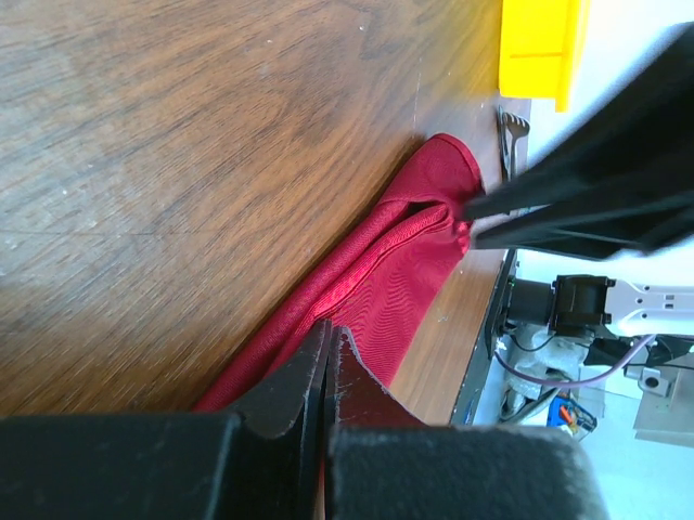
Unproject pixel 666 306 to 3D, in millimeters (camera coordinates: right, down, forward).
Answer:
(359, 49, 480)

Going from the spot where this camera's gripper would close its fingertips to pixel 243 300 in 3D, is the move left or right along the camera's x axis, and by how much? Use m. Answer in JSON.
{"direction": "left", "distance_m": 0.023}

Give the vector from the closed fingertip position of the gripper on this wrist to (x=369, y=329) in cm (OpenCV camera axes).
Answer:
(1.5, 0.4, 3.5)

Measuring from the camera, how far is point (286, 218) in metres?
0.130

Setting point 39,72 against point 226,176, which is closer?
point 39,72

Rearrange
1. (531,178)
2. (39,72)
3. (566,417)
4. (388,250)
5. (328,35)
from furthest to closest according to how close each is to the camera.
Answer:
(566,417), (531,178), (388,250), (328,35), (39,72)

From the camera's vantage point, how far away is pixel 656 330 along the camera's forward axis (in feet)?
1.618

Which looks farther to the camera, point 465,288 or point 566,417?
point 566,417

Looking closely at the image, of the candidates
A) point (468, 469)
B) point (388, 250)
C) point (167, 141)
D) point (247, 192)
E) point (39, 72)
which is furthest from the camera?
point (388, 250)

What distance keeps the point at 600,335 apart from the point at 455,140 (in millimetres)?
450

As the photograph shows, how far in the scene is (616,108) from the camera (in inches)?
6.99

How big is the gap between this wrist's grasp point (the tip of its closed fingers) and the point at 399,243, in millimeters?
59

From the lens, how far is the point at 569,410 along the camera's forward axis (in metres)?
2.733

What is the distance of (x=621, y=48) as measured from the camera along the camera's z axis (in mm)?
625

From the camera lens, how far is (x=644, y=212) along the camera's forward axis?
0.581ft

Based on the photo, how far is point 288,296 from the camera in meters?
0.138

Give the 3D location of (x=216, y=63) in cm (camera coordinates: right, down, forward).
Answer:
(-3.2, -4.6, 9.7)

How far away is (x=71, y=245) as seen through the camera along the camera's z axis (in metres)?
0.074

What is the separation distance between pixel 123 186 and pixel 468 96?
0.277 m

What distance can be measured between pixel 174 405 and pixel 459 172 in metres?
0.182

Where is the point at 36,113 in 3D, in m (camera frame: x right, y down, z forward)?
(-0.050, -0.024, 0.066)

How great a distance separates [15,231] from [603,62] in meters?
0.787

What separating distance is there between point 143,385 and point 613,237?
0.698ft

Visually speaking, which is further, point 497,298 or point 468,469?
point 497,298

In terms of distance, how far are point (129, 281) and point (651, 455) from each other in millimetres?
3357

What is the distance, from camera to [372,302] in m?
0.182

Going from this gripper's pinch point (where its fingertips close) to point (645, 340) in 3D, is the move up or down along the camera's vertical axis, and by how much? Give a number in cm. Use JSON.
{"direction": "down", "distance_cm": 11.7}
